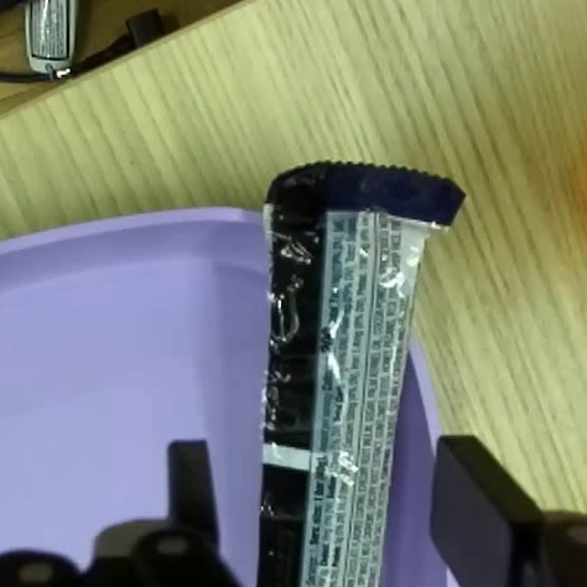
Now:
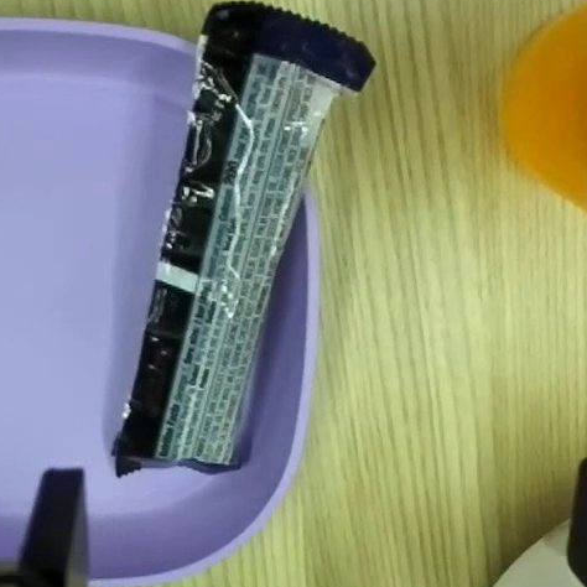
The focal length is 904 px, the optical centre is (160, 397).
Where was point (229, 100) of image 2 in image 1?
[310, 264]
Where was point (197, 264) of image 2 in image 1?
[307, 439]
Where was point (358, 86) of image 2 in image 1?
[448, 220]
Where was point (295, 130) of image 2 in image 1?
[390, 282]
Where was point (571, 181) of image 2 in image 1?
out of view
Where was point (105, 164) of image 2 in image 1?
[177, 344]
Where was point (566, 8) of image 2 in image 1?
out of view
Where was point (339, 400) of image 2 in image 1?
hidden
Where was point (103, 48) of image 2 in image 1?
[156, 234]
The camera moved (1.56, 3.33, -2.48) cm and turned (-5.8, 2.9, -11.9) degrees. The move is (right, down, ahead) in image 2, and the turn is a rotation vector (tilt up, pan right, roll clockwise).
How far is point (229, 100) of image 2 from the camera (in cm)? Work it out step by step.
Same point in image 1: (310, 264)
Lens distortion: small
With the camera's turn undone = (310, 264) rotated by (5.8, -2.9, 11.9) degrees = (300, 201)
Shift in y = 201 - 100 = 101 px
Pixels from centre = 201 - 397 = -196 px
Depth = (focal length · move down - pixels from centre · move ahead) / shift = (904 · 3.33 - (-196) · (-2.48)) / 101 = (3010.32 - 486.08) / 101 = 2524.24 / 101 = 25.0 cm
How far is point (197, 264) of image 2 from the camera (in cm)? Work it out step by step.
Same point in image 1: (307, 439)
Lens distortion: small
With the camera's turn undone = (307, 439) rotated by (5.8, -2.9, 11.9) degrees = (258, 373)
Shift in y = 373 - 264 = 109 px
Pixels from centre = 373 - 397 = -24 px
Depth = (focal length · move down - pixels from centre · move ahead) / shift = (904 · 3.33 - (-24) · (-2.48)) / 109 = (3010.32 - 59.52) / 109 = 2950.8 / 109 = 27.1 cm
